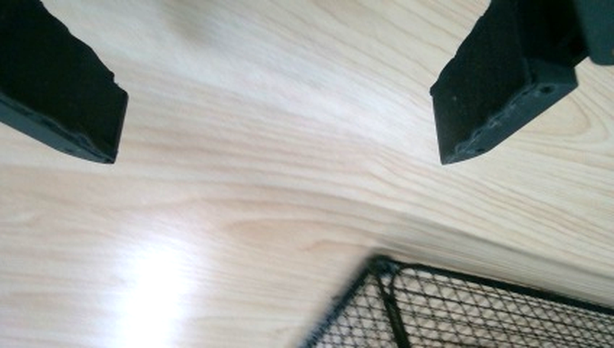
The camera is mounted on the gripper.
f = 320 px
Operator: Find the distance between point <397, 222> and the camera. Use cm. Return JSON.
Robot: {"estimate_cm": 19.0}
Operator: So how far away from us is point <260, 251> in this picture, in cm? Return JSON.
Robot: {"estimate_cm": 19.5}
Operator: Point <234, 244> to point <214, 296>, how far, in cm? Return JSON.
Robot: {"estimate_cm": 5.4}
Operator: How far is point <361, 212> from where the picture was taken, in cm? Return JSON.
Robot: {"estimate_cm": 18.3}
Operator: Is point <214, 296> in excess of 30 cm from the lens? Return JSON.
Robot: {"estimate": false}
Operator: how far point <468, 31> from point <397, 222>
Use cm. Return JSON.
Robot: {"estimate_cm": 10.8}
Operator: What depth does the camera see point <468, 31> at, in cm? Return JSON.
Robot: {"estimate_cm": 13.0}
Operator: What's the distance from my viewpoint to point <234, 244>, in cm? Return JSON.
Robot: {"estimate_cm": 19.0}
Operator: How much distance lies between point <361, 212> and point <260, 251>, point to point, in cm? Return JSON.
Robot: {"estimate_cm": 6.7}
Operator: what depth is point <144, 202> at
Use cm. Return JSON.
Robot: {"estimate_cm": 16.6}
